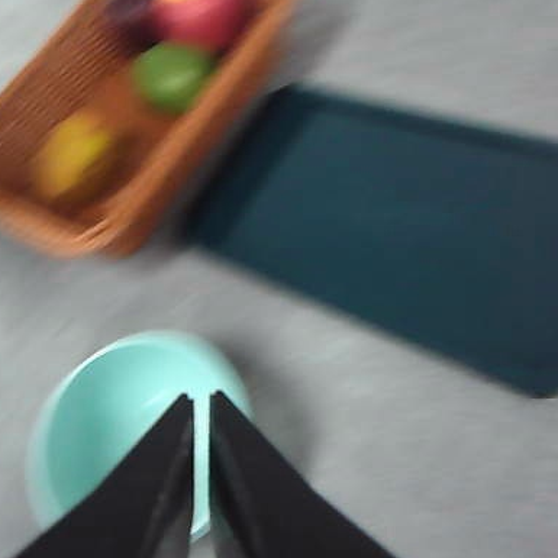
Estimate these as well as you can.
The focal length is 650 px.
where's the green fruit near 173,71 from the tool tip, lateral vertical and depth
I need it in cm. Reply in plain English. -> 1.9 cm left, 2.5 cm up and 39.7 cm forward to get there.
Tell me whether the jaws would still fall short of the mint-teal bowl near 118,393 once pushed 30 cm along their axis. -> no
Tell me which way, left or right, the TCP should go for the mint-teal bowl near 118,393. Reply in plain English. -> Left.
